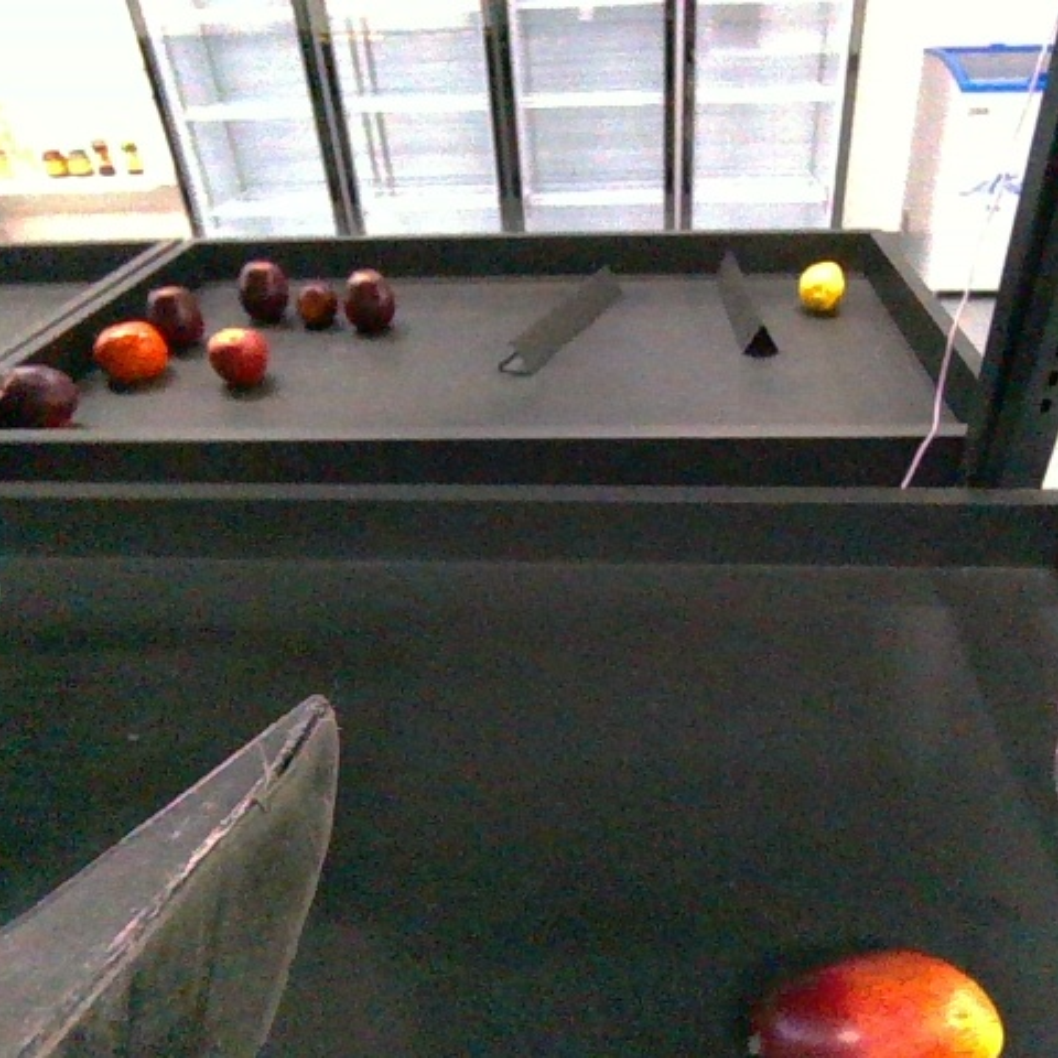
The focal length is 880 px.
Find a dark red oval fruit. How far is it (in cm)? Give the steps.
Pixel: (878, 1012)
Opposite edges: (754, 1002), (992, 1002)
Size in the image = 992 - 754 = 238 px
Physical size ≈ 11.0 cm
Distance = focal length × physical size / size in the image = 880 × 11.0 / 238 = 40.7 cm
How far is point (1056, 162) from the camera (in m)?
0.63
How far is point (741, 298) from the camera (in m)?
1.23
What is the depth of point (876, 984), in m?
0.41
